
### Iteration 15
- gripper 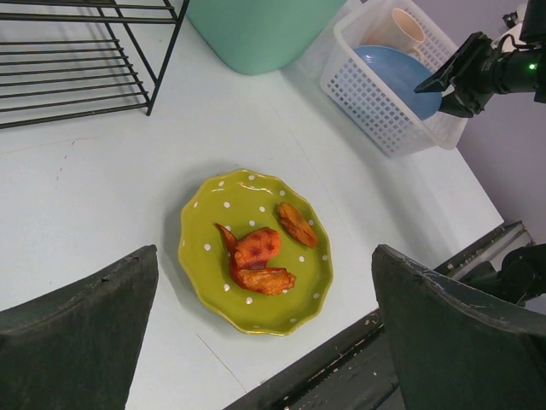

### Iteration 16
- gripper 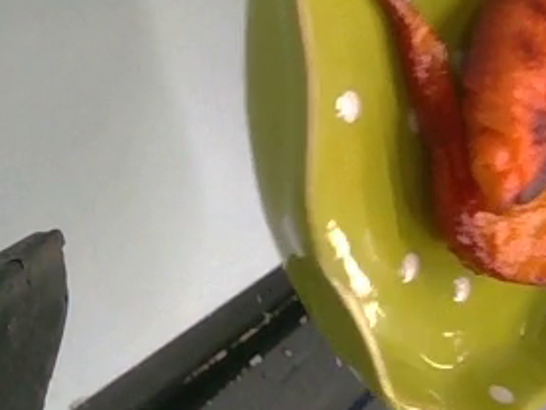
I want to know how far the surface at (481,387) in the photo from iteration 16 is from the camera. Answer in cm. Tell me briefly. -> The surface at (481,387) in the photo from iteration 16 sits about 22.5 cm away.
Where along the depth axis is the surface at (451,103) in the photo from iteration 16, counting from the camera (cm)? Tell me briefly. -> 20.9 cm from the camera.
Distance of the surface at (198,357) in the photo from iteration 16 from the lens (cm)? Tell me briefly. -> Maybe 38.1 cm.
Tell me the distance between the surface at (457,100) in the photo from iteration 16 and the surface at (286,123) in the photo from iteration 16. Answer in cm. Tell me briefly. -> Best guess: 6.3 cm.
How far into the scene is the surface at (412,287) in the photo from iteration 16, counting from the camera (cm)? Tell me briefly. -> Estimated at 21.5 cm.
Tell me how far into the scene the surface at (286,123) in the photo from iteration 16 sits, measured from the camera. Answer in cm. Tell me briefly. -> The camera is 16.5 cm from the surface at (286,123) in the photo from iteration 16.
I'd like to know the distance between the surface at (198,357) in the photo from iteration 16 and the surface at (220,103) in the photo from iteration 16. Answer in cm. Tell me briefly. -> 11.4 cm or so.
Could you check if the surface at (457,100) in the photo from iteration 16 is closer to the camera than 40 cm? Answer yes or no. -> yes
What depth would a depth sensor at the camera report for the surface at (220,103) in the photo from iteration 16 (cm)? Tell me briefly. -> It's roughly 39.3 cm from the lens.
